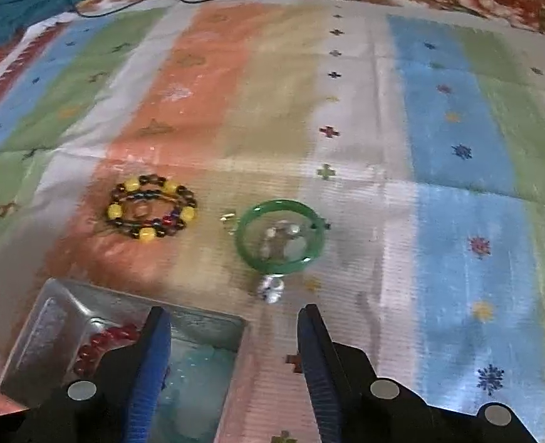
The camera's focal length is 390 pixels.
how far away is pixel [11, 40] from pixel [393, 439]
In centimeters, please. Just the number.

93.9

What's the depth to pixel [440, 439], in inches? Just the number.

2.7

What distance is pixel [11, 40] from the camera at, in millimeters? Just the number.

639

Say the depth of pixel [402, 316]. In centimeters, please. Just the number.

26.8

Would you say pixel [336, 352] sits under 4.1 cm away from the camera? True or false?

False.

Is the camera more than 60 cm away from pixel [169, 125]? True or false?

False.

